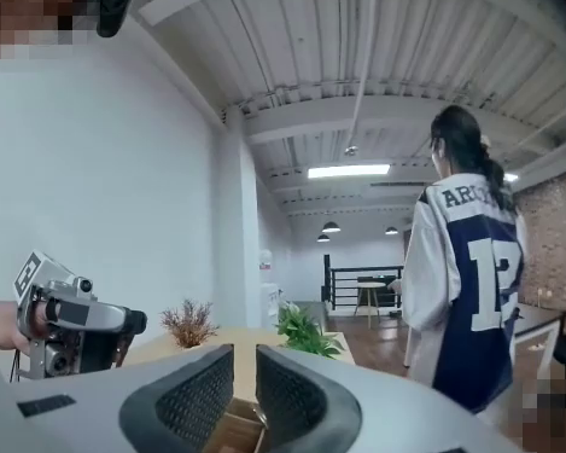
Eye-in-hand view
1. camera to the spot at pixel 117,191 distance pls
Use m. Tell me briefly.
Estimated at 0.669 m.
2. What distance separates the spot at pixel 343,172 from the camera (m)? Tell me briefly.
Somewhere near 2.582 m.
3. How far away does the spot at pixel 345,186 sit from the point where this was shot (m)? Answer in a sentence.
The depth is 4.362 m.
